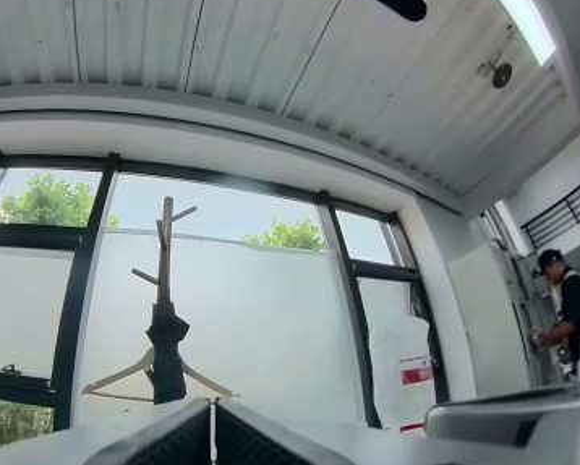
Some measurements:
How long would a straight line from point x=23, y=133 to point x=331, y=62 be in feet?
6.7 feet.
How long would a straight line from point x=300, y=164 to point x=67, y=157 be in feet?
5.4 feet.
How long would a straight line from point x=381, y=354 to point x=329, y=300 be in feet?
2.2 feet.
Give me the depth of point x=67, y=157. In feet, please.
3.9 feet.
Which lies at a shorter distance from the camera: point x=331, y=62 or point x=381, y=354?
Point x=381, y=354.
what is distance of point x=329, y=300 to the camera
In feet, please.
5.4 feet.
What's the depth to point x=300, y=164 in feet?
6.0 feet.
Could you estimate how far point x=250, y=172 is from the camera in feet?
5.9 feet.
